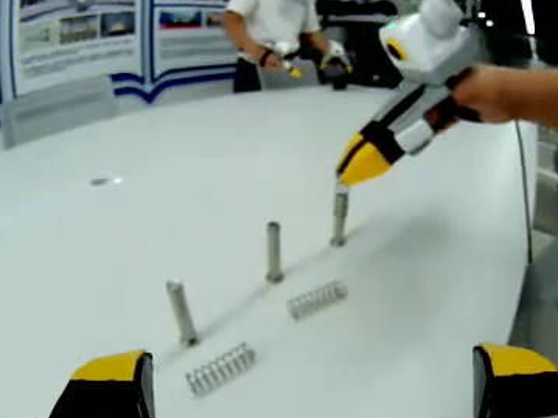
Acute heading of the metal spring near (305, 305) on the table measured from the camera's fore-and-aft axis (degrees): 61°
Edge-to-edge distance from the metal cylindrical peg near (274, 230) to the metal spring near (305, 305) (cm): 2.7 cm
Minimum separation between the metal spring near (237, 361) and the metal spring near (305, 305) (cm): 5.5 cm
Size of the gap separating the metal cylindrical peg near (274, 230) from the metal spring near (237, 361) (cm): 8.5 cm
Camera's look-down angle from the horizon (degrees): 28°
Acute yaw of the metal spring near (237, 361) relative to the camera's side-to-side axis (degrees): 40°
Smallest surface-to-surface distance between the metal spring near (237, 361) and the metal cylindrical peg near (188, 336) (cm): 2.9 cm
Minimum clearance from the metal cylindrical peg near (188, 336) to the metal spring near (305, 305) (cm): 8.0 cm
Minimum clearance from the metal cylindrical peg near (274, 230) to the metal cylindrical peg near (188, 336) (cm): 9.1 cm
